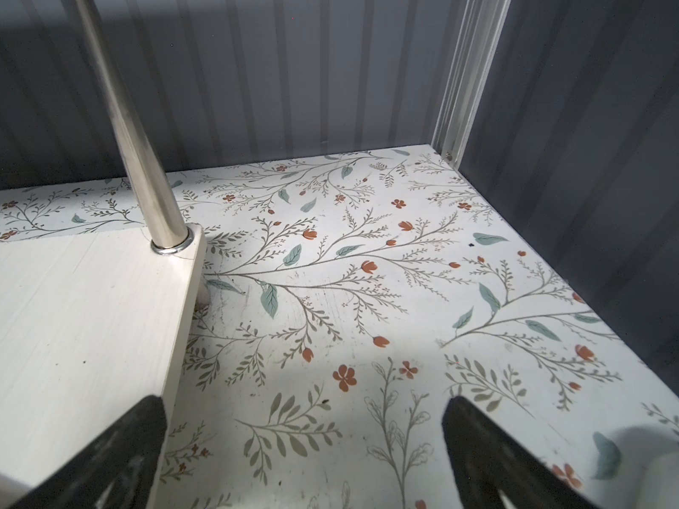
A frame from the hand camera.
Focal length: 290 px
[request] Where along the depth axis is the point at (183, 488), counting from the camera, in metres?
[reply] 0.16
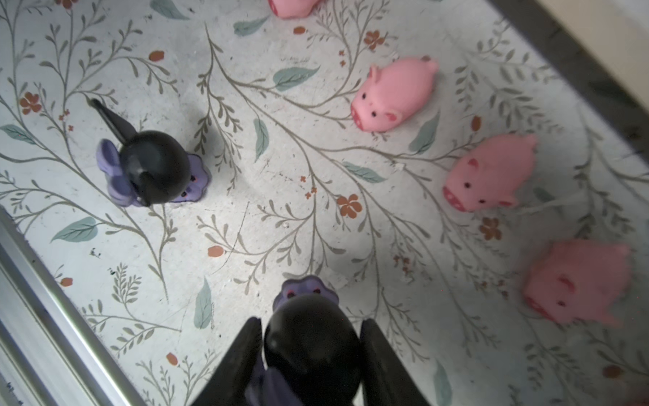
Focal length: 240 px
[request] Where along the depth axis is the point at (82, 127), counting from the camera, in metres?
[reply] 0.16
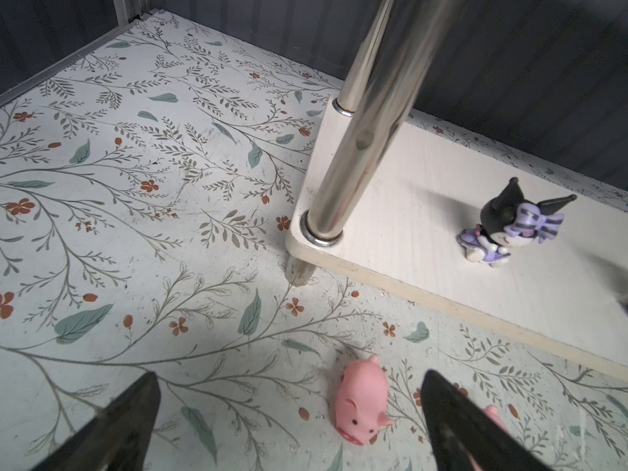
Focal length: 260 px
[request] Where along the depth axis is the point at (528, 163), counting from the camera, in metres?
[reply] 0.51
